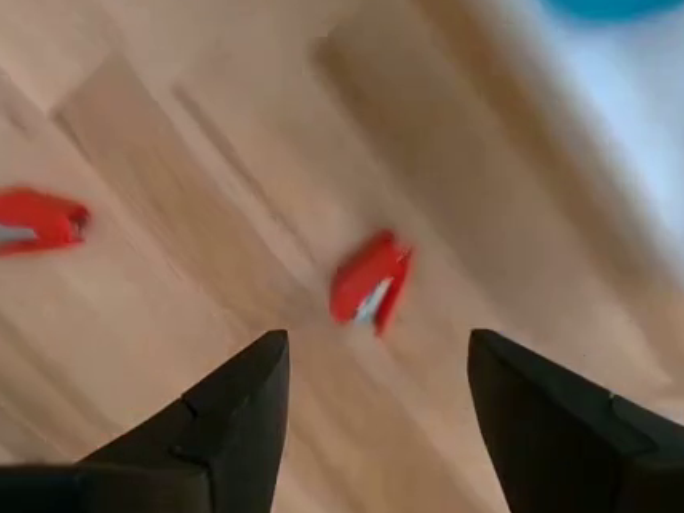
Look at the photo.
The z-distance from the camera to the point at (x=296, y=85) is 0.19m.
Of the two, the point at (x=611, y=288) and the point at (x=472, y=43), the farther is the point at (x=611, y=288).
The point at (x=333, y=171) sits 0.20m from the camera.
Between the point at (x=254, y=96) and the point at (x=374, y=352), the more distant from the lens is the point at (x=374, y=352).
The range from the camera to the point at (x=411, y=149) is 0.20m.
Taking depth into account, the point at (x=296, y=85) and the point at (x=333, y=171) are 0.03m apart.
